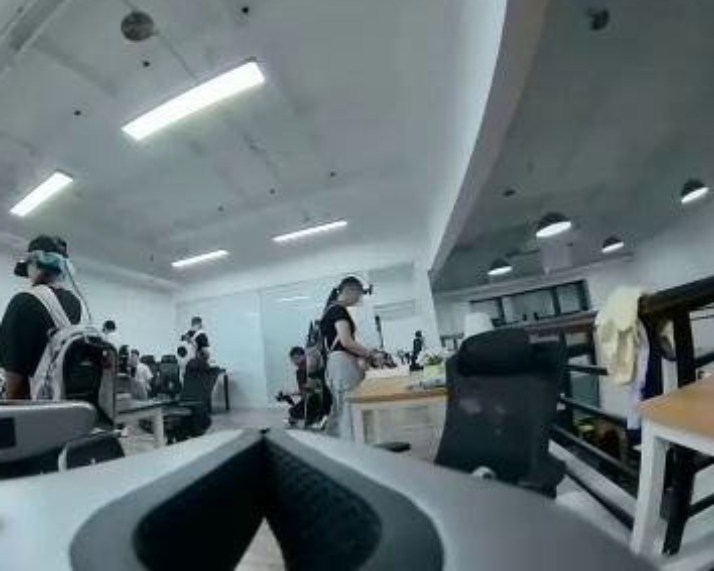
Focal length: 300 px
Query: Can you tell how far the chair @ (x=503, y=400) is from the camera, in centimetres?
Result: about 116 cm
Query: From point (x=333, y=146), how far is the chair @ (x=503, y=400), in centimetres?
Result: about 395 cm
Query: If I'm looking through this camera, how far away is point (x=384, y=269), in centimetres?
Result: about 585 cm
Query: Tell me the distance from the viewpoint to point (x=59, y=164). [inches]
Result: about 103 in
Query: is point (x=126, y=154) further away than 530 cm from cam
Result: no
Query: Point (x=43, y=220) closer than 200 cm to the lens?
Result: no
